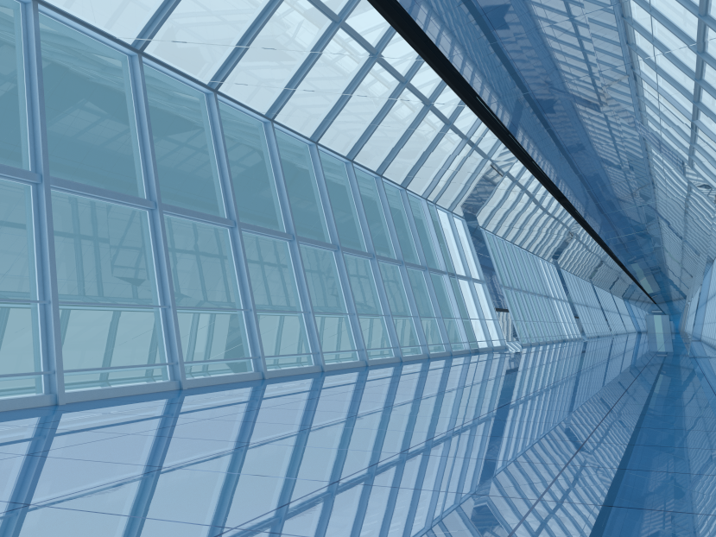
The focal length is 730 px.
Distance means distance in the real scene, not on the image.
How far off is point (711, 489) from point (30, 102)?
25.0ft

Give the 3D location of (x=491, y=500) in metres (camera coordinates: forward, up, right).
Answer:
(3.73, -1.00, 0.61)

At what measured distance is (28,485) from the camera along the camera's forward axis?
402cm

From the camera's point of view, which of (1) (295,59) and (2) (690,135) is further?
(2) (690,135)

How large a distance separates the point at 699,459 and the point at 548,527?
2.03m

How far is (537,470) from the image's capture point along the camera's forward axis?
4.46 meters

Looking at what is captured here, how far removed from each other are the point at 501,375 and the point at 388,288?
76.1 feet

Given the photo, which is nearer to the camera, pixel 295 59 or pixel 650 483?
pixel 650 483

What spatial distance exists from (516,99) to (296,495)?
7.12 meters

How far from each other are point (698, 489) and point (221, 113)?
1673 inches

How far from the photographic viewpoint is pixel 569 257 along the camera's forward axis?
38.4 metres

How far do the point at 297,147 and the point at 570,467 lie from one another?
122ft

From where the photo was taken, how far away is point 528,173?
567 inches

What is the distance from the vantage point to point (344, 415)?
697 cm

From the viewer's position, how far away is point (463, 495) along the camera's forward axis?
3.81m

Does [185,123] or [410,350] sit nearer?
[410,350]

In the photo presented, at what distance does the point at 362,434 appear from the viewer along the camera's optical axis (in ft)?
19.1

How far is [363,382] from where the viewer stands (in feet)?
35.9

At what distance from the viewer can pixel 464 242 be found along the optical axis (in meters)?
23.3

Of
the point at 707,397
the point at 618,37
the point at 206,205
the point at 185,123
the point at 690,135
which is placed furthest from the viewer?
the point at 185,123

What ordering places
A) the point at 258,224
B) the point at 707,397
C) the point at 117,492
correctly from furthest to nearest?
the point at 258,224, the point at 707,397, the point at 117,492

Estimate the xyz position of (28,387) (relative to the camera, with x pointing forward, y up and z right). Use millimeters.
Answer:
(46978, -6488, -19182)

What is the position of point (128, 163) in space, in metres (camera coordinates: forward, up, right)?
(46.11, 6.44, -14.36)
